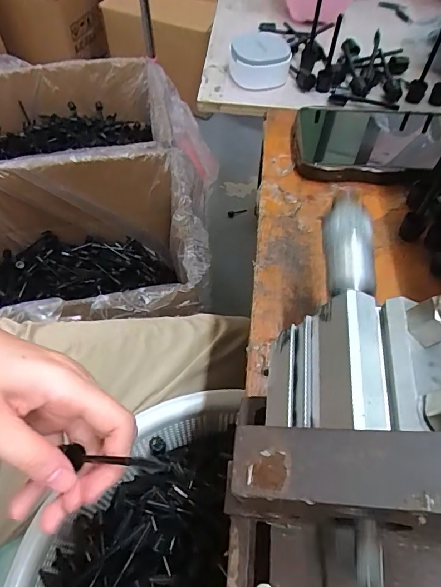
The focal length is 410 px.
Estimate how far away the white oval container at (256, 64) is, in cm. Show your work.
Opposite edges: (228, 57), (291, 57)
Physical span ≈ 6.0 cm
Apparent span = 291 − 228 = 63 px
Depth = focal length × physical span ÷ apparent span = 410 × 6.0 ÷ 63 = 39.0 cm
